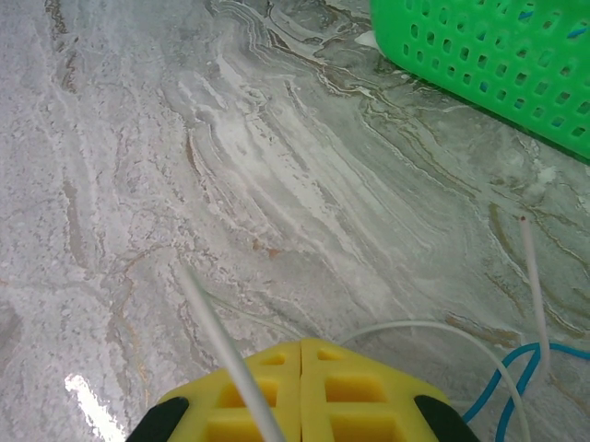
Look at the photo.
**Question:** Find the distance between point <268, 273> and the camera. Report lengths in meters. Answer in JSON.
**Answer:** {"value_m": 0.134}

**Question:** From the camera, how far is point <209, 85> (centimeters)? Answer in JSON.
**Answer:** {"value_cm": 18.2}

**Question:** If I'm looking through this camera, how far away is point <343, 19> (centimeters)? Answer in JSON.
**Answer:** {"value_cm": 19.6}

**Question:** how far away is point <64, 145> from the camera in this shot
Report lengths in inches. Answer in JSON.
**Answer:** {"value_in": 6.8}

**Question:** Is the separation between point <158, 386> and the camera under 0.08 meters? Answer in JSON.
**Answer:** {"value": false}

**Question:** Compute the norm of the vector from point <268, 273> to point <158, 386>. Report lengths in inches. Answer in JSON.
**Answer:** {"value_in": 2.1}

